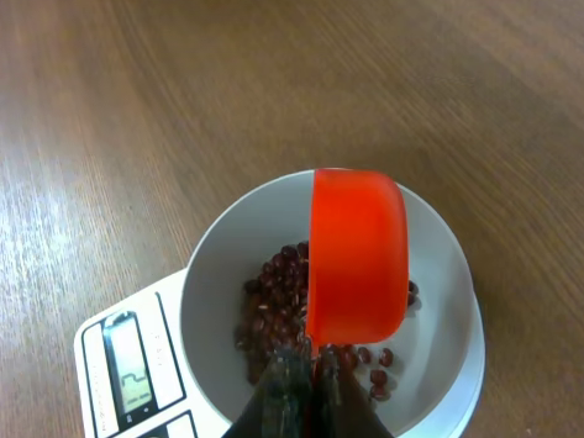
Question: Has pixel 438,22 got more than 20 centimeters of space between it and the camera? Return a boolean.
Answer: True

Question: is pixel 294,38 more distant from the lens than pixel 133,230
Return a boolean.
Answer: True

Question: Pixel 127,190 is it farther from camera than pixel 433,188? Return a boolean.
Answer: True

Question: In this picture, how far from the camera is pixel 315,149, in cm?
Answer: 31.2 centimeters

Question: What is the depth value of pixel 93,254, in cm?
Answer: 30.1 centimeters

Question: Now find how far pixel 93,254 is from pixel 438,22. Give it in cm.
Answer: 35.4 centimeters

Question: How far would I have to move to get from pixel 294,38 to pixel 315,149 in a straight line, in cm?
Answer: 14.0 centimeters

